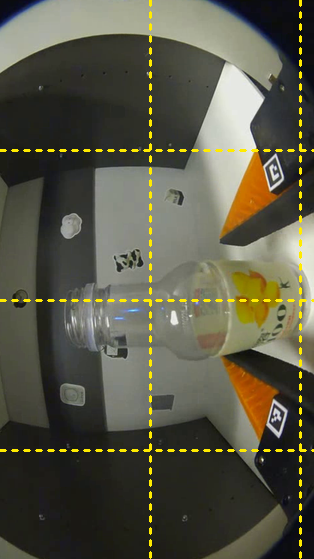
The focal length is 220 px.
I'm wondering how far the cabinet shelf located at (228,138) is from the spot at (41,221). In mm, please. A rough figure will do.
370

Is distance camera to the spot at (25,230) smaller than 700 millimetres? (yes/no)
yes

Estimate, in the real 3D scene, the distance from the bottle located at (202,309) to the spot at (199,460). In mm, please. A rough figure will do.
232

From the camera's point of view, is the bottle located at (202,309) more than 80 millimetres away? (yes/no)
yes

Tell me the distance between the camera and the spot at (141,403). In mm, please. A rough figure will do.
302

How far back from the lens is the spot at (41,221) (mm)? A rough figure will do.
323

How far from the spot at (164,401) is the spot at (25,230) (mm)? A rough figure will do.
421

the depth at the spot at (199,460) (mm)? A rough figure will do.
193

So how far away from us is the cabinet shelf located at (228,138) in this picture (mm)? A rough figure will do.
224

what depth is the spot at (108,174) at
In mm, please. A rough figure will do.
361

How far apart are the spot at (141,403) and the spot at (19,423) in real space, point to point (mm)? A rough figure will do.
276

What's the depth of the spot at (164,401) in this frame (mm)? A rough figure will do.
310

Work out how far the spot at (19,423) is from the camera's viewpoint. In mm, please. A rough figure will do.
245

